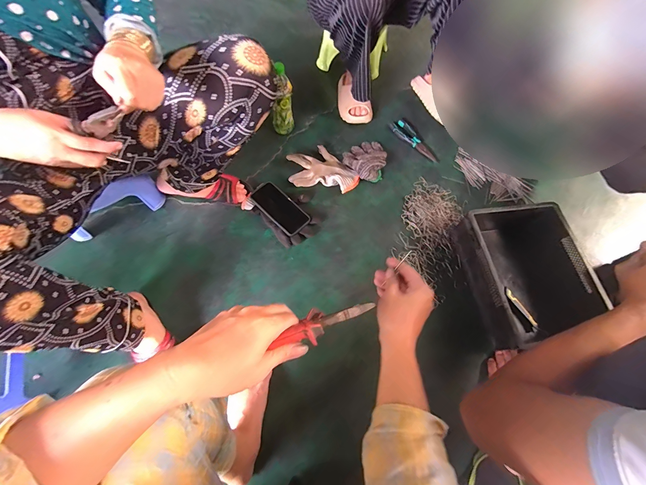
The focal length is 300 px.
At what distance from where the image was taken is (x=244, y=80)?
0.539 metres

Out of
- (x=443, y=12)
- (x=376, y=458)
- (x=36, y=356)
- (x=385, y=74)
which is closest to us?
(x=376, y=458)

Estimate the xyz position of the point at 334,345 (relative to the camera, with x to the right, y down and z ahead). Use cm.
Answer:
(2.7, 24.1, 69.5)

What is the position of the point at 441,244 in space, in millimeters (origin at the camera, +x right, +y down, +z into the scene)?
(337, 6, 839)

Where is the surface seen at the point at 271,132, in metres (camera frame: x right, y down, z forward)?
(-0.170, -0.360, 0.972)

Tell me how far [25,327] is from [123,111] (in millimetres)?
320

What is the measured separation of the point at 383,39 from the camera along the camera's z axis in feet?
3.477

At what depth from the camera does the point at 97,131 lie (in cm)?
41.7

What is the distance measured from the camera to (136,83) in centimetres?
40.2

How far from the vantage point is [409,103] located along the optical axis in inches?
39.28

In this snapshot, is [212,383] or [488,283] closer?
[212,383]

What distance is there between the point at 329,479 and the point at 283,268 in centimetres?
45.9

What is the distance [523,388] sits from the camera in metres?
0.358

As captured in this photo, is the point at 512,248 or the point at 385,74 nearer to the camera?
the point at 512,248

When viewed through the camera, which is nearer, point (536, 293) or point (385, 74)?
point (536, 293)

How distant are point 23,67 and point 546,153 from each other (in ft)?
4.037

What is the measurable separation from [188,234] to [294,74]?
73.2cm

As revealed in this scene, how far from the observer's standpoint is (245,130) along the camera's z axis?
61.1cm

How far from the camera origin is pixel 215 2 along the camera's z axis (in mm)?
1272

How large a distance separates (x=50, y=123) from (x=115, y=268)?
0.448 meters

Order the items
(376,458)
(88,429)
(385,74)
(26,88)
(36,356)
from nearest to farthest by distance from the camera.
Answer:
(88,429)
(376,458)
(26,88)
(36,356)
(385,74)

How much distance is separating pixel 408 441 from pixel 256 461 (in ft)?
1.534

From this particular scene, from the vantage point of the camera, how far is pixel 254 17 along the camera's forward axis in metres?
1.317
